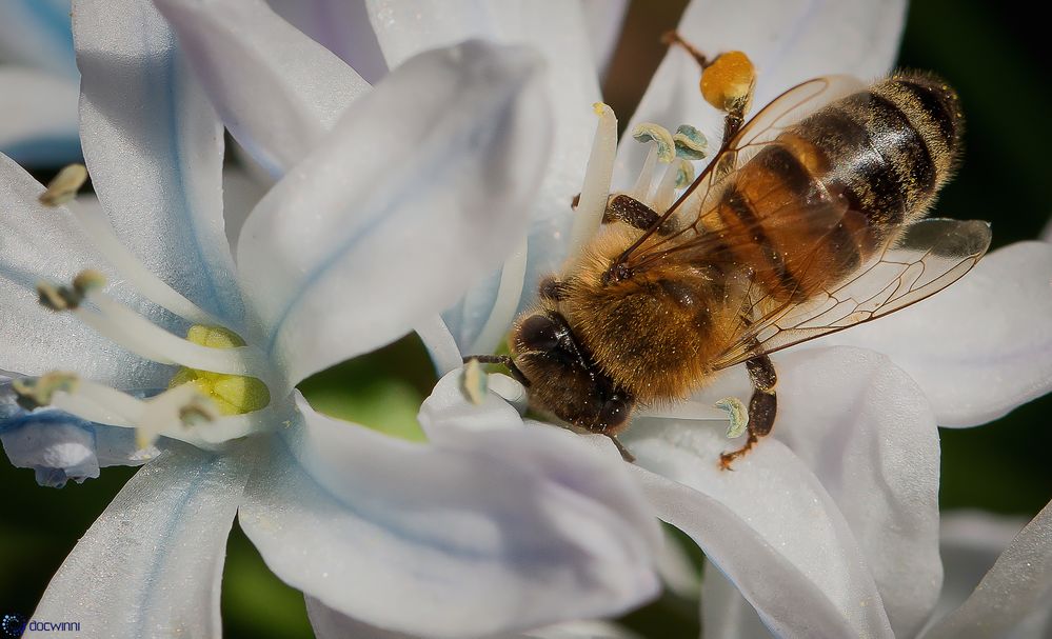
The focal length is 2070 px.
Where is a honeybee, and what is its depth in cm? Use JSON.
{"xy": [753, 253], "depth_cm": 5.4}
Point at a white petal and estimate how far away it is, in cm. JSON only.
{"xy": [396, 205], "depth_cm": 4.8}
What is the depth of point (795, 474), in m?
0.055
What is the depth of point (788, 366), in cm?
5.8
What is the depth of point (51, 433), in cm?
5.2
